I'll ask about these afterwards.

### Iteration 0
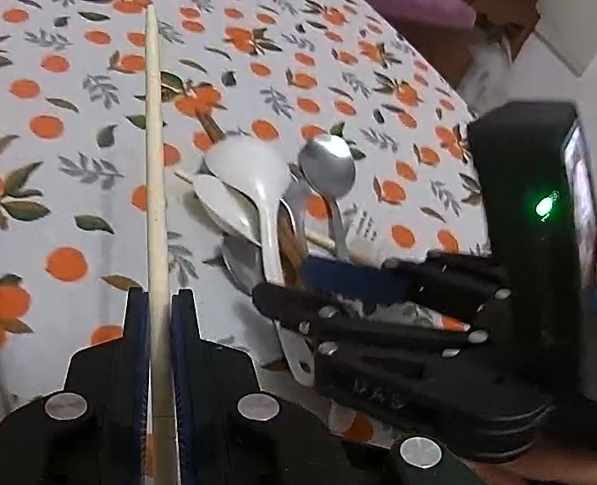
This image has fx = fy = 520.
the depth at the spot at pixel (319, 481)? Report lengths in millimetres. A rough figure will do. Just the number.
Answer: 70
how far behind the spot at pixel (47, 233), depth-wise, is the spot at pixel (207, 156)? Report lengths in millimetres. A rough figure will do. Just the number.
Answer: 69
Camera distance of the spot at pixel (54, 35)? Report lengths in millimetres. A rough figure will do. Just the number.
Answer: 344

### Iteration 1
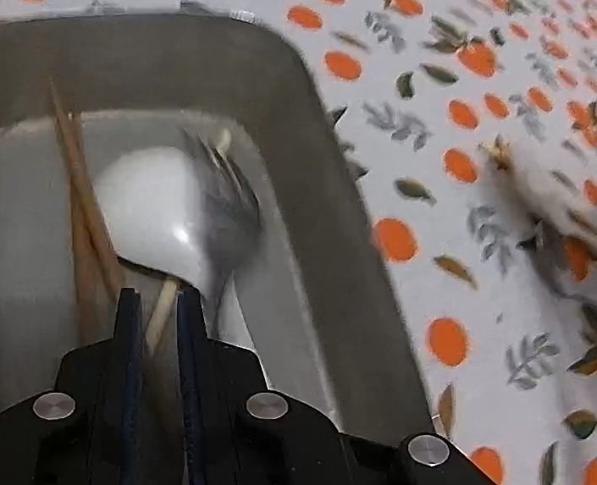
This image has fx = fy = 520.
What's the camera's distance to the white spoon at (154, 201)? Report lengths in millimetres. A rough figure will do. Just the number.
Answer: 163
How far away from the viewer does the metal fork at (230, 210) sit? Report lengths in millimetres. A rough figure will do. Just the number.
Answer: 175
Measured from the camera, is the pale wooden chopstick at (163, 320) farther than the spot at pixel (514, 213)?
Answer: nope
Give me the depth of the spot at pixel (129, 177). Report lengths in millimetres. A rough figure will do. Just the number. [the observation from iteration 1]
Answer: 165
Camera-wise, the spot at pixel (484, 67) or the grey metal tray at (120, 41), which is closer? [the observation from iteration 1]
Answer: grey metal tray at (120, 41)

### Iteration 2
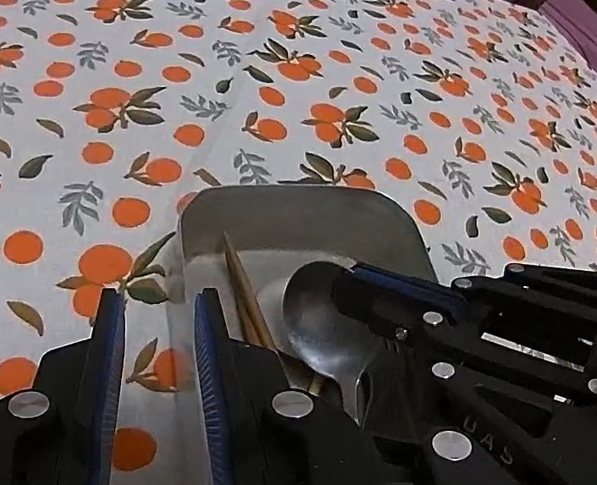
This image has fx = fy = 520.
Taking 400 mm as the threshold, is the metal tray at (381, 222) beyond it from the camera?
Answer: nope
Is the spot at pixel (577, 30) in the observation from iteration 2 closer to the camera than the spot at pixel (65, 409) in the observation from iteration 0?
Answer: nope
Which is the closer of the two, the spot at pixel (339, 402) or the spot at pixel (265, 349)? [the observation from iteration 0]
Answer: spot at pixel (339, 402)
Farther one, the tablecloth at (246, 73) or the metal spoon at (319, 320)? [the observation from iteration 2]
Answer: tablecloth
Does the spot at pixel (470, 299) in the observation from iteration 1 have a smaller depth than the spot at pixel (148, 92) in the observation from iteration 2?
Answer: yep
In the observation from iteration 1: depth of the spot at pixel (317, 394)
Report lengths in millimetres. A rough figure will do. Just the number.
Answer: 178
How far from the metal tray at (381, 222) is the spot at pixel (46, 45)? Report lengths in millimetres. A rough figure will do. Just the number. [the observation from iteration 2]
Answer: 286
